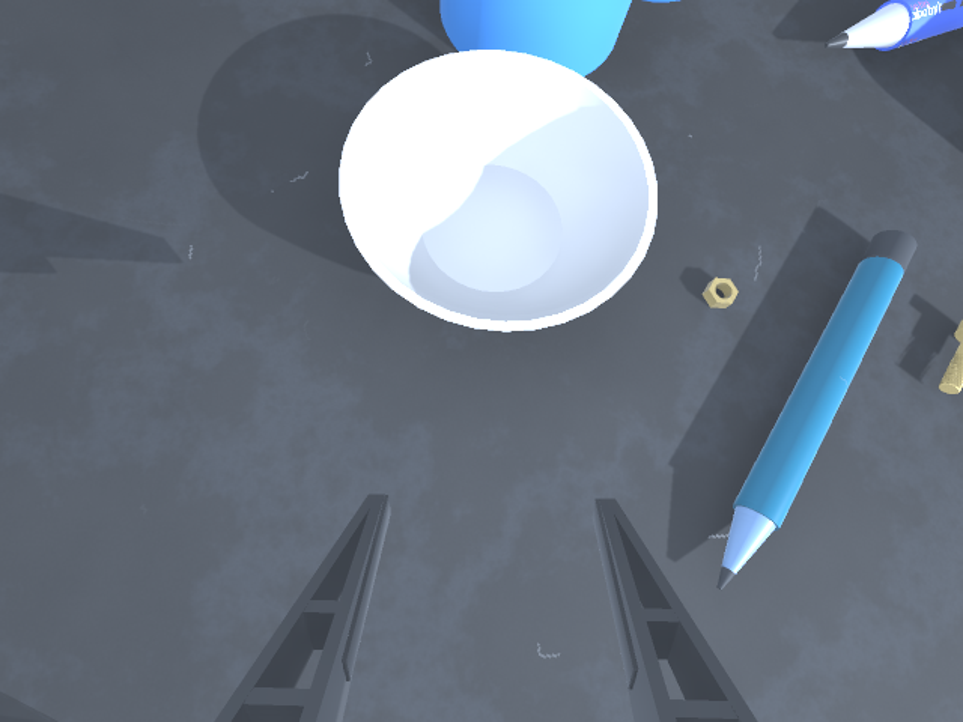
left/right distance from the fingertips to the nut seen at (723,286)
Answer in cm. That's 8.4 centimeters to the right.
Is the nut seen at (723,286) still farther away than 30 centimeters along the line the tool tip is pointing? no
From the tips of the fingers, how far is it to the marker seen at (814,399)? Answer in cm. My estimate: 12.8 centimeters.
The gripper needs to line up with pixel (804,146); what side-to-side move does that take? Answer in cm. 12.7 centimeters to the right to line up with pixel (804,146).
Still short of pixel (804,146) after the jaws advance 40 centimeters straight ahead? no
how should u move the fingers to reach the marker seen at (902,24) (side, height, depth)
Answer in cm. You'd move 16.8 centimeters to the right, 9.0 centimeters up and 18.6 centimeters forward.
